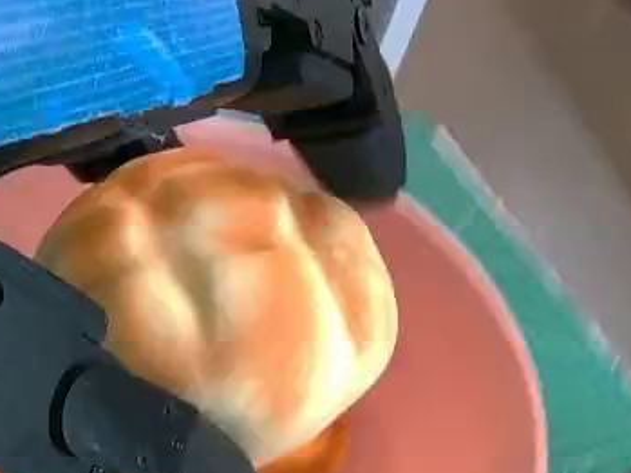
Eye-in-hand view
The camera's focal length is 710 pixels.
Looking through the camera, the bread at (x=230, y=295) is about 0.13 m away.
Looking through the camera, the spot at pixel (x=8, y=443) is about 0.08 m away.
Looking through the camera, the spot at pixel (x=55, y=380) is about 0.09 m away.
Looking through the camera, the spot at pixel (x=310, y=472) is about 0.23 m away.
